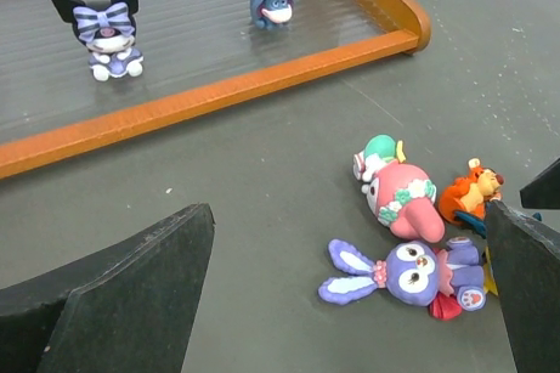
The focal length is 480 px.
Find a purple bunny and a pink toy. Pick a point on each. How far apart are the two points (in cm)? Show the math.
Purple bunny: pixel (439, 280), depth ≈ 26.3 cm
Pink toy: pixel (401, 192), depth ≈ 27.4 cm
Gap across the image ≈ 5.2 cm
Depth gap = 27.4 - 26.3 = 1.1 cm
Straight-line distance = √(gap across the image² + depth gap²) = √(5.2² + 1.1²) = 5.3 cm
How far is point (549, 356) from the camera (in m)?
0.10
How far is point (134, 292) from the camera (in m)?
0.10
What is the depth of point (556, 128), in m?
0.40
